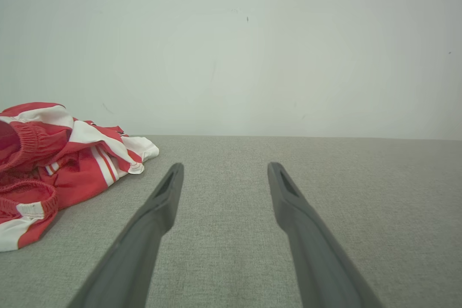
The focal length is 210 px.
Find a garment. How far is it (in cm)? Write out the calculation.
Position in the image: (58, 157)
Edges: (5, 109), (68, 206)
Size in the image = √((68 - 5)² + (206 - 109)²) = 116 px
True size ≈ 14.2 cm
Distance from the camera = focal length · true size / size in the image = 210 · 14.2 / 116 = 25.7 cm
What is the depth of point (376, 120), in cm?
63.8
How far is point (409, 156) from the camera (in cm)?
39.3
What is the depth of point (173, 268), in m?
0.208
